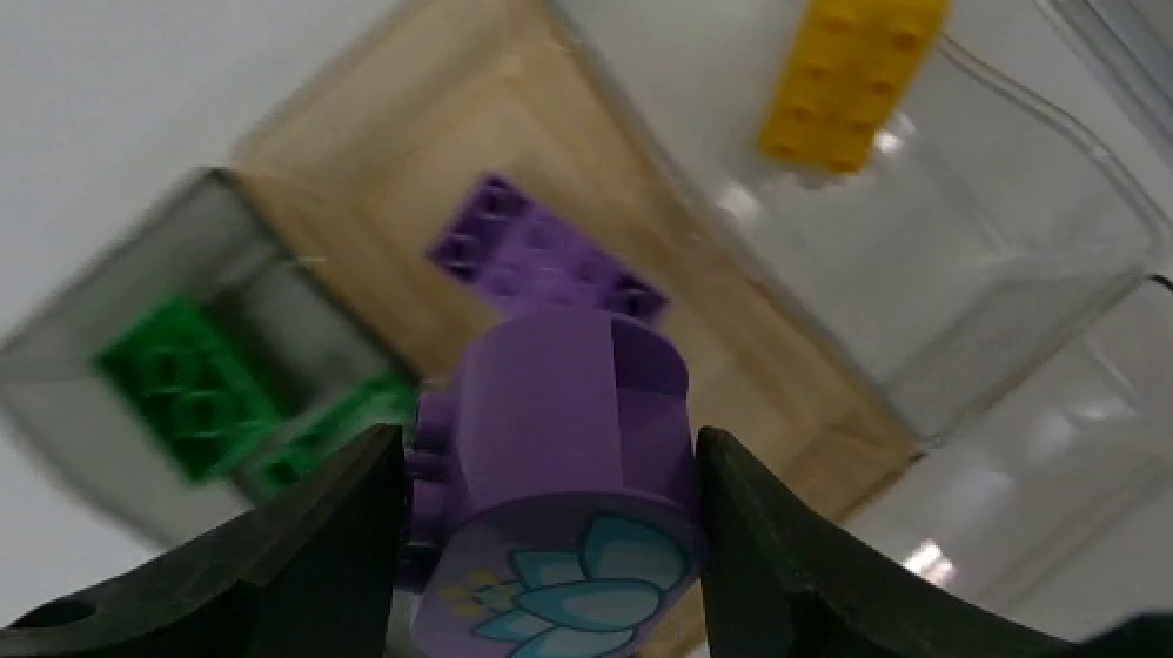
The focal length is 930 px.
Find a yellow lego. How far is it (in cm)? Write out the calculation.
Position in the image: (875, 17)
Opposite edges: (796, 36), (912, 75)
Size in pixels = √((912 - 796)² + (75 - 36)²) = 122 px
Physical size ≈ 3.0 cm
Depth = focal length × physical size / size in pixels = 930 × 3.0 / 122 = 22.9 cm
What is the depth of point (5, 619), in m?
0.278
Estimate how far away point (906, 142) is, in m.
0.278
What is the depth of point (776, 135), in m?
0.256
